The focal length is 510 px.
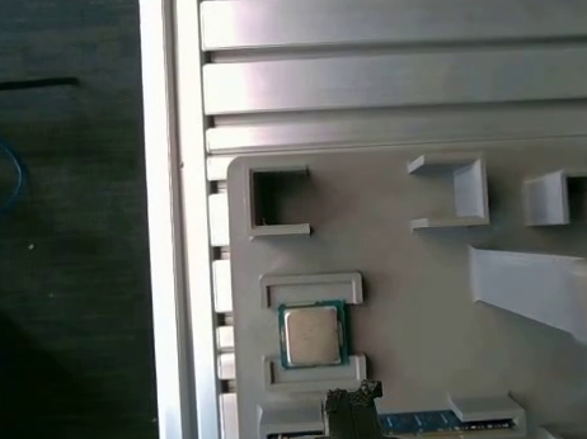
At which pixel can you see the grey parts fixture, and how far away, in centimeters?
(422, 308), 29.5 centimeters

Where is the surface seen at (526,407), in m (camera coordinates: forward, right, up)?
(0.293, 0.139, -0.113)

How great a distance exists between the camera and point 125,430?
3.749 feet

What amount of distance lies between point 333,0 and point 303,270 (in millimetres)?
168

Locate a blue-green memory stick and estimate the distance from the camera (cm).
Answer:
(441, 421), 27.9 cm

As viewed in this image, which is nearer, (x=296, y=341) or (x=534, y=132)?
(x=296, y=341)

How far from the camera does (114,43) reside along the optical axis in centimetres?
118.0

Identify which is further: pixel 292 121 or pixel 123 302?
pixel 123 302

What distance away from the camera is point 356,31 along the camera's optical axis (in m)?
0.308

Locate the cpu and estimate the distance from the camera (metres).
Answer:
(313,335), 0.283 metres

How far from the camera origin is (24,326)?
1.160 m

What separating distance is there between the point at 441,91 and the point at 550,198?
0.092 metres

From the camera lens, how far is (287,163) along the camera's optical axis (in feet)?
0.872

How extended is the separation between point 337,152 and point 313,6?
0.094 meters

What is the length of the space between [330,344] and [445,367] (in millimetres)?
72

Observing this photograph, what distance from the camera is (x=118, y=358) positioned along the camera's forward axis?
3.767 feet

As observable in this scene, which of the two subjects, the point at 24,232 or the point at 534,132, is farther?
the point at 24,232

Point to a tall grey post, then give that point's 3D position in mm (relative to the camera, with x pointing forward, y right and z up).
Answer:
[574, 289], at (166, 96, -24)

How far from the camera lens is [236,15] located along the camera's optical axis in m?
0.310

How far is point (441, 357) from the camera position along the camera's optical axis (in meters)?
0.295

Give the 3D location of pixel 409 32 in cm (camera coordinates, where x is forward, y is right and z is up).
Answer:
(30.7, 7.2, 11.6)
